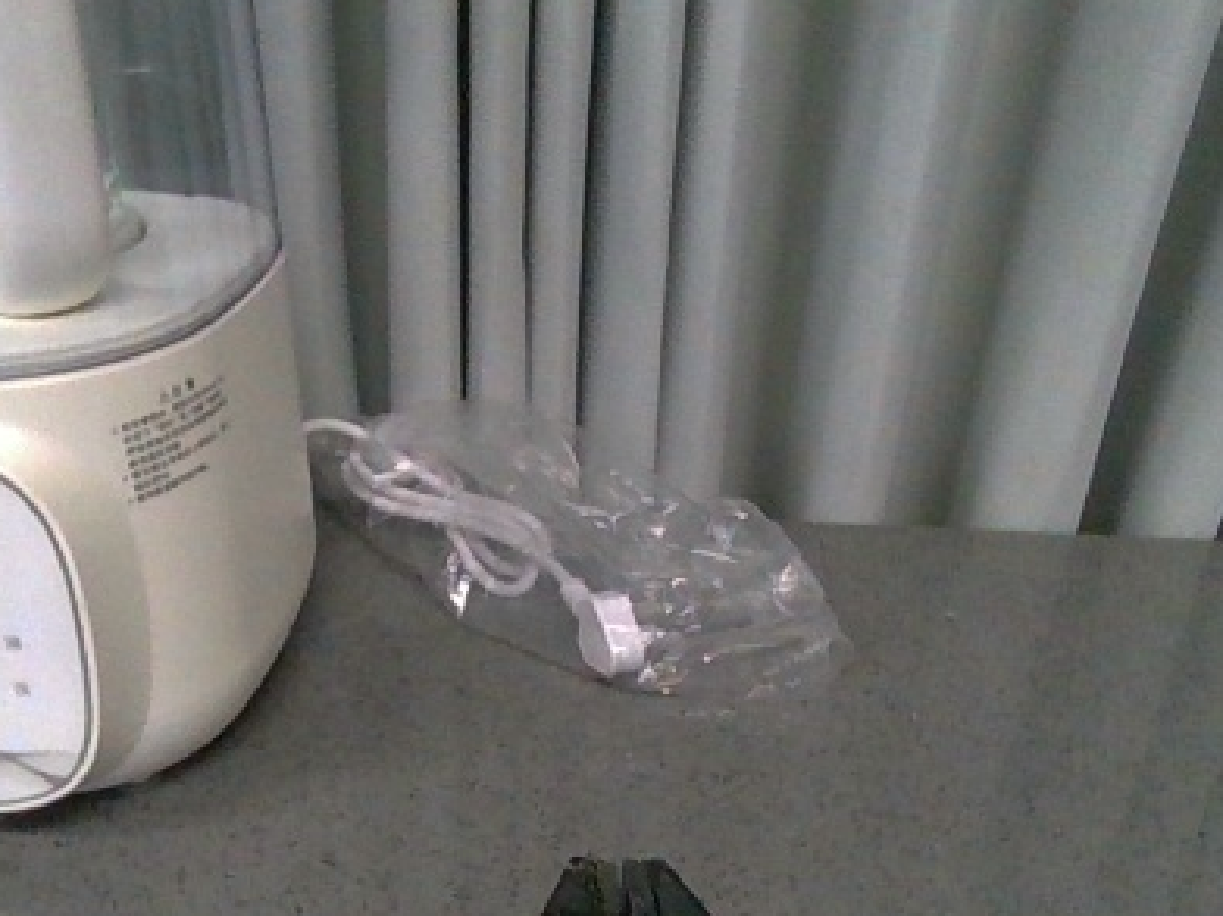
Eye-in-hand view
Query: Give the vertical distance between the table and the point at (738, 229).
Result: approximately 148 mm
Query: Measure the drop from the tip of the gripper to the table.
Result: approximately 217 mm
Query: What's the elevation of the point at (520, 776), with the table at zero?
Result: approximately 0 mm
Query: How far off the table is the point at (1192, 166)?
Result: approximately 177 mm
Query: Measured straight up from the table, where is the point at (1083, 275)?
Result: approximately 130 mm
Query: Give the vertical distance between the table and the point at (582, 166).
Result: approximately 173 mm
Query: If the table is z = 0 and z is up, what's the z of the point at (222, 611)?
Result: approximately 74 mm
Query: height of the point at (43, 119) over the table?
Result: approximately 230 mm
